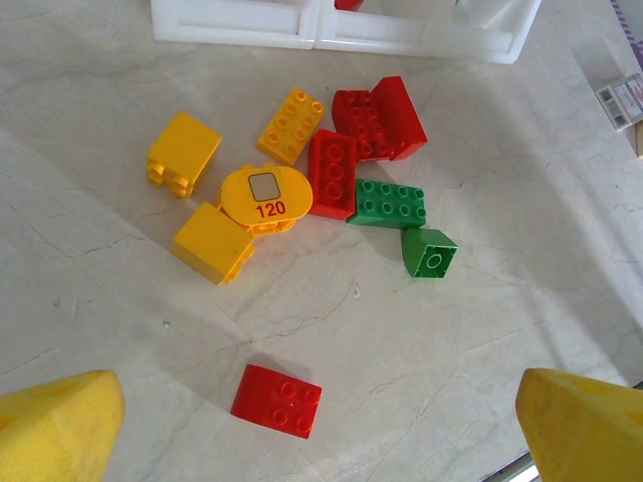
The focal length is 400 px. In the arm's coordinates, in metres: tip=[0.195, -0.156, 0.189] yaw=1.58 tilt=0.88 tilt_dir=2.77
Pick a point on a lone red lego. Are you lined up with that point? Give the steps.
Lone red lego: at (276, 401)
Spot straight below the gripper: (203, 385)
Gap right in the picture ≈ 0.042 m
Gap up in the picture ≈ -0.008 m
Picture right, in the arm's axes = (cos(yaw), sin(yaw)) = (cos(1.58), sin(1.58)) = (-0.009, 1.000)
Picture up, in the arm's axes = (-sin(yaw), cos(yaw)) = (-1.000, -0.009)
Move = gap right * picture right + gap up * picture up = 0.042 * (-0.009, 1.000) + (-0.008) * (-1.000, -0.009) = (0.008, 0.042) m
New position = tip + move = (0.195, -0.156) + (0.008, 0.042) = (0.203, -0.114) m
Length of the move = sqrt(0.008^2 + 0.042^2) = 0.043 m
Lined up (within 0.02 m)? 0.043 >= 0.02, so no
